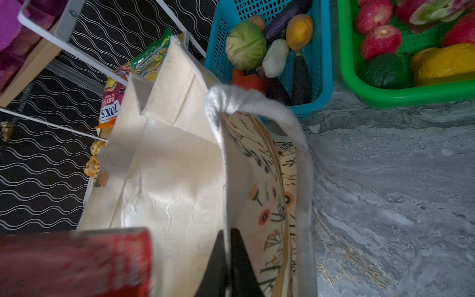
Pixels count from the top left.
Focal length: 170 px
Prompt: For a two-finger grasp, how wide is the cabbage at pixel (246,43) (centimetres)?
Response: It's about 9.2 centimeters across.

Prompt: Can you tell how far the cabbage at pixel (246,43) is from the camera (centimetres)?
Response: The camera is 36.7 centimeters from the cabbage at pixel (246,43).

